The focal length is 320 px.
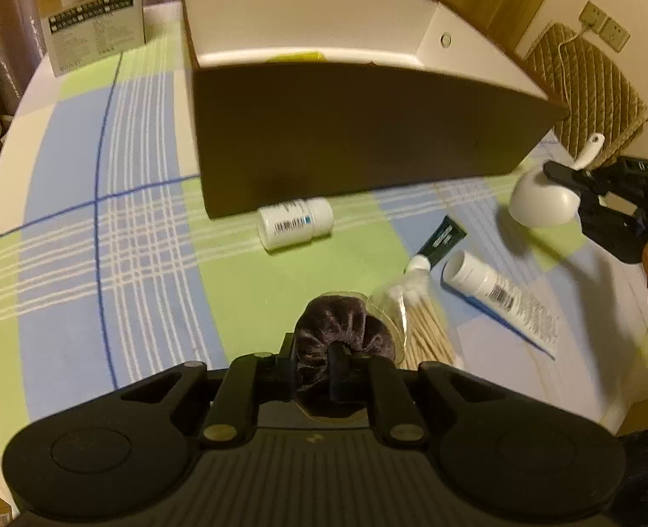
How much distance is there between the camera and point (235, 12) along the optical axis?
0.259 m

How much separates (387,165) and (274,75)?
0.124 meters

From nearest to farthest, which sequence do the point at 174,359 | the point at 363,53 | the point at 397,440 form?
the point at 397,440, the point at 174,359, the point at 363,53

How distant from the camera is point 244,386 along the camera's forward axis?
0.259 feet

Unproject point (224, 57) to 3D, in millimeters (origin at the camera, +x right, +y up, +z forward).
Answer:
(-117, 244, 301)

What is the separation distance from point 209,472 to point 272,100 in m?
0.153

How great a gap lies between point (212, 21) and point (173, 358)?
1.111ft

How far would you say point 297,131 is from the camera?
0.550 feet

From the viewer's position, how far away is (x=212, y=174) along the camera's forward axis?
17.0cm

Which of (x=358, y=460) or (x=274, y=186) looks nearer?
(x=358, y=460)

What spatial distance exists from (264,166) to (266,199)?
0.033 metres

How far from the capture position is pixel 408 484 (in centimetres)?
4.4

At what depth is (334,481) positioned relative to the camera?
0.151ft

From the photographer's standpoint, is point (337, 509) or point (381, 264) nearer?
point (337, 509)

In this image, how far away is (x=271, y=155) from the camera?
178mm

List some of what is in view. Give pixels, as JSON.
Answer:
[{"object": "small dark green tube", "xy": [438, 244]}, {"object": "white tube", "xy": [499, 291]}, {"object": "printed carton", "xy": [93, 29]}, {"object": "white pill bottle", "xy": [296, 222]}, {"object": "dark velvet scrunchie", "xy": [342, 329]}, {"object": "checked tablecloth", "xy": [105, 247]}]

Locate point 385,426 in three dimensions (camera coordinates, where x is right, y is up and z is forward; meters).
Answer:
(0.014, -0.036, 0.062)

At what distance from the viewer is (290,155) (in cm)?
18.3
